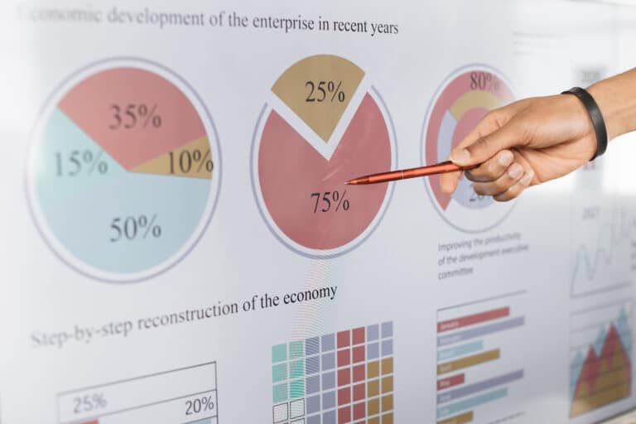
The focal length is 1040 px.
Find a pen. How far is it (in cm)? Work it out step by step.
Pixel: (409, 174)
Endpoints: (346, 182), (477, 166)
Span in the image = √((477 − 346)² + (182 − 166)²) = 132 px
Physical span ≈ 10.5 cm
Distance from the camera = focal length × physical span / span in the image = 1040 × 10.5 / 132 = 82.7 cm
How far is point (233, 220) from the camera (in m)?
0.793
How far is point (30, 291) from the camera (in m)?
0.714
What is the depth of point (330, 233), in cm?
84.4
